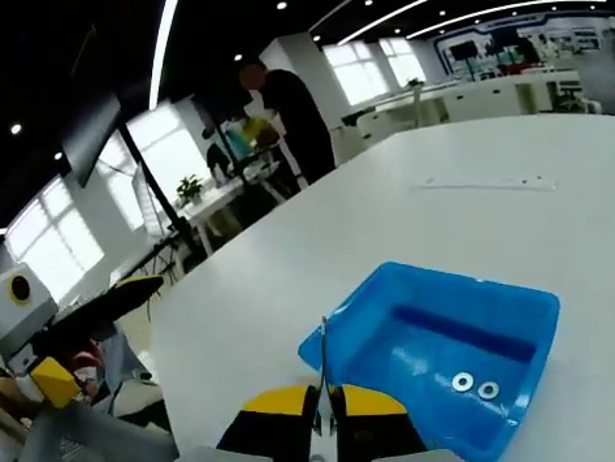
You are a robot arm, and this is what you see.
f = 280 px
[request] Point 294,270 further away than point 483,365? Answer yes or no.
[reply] yes
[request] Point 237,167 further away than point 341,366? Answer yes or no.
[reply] yes
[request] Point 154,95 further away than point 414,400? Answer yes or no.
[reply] yes
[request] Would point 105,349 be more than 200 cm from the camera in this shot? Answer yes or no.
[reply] no
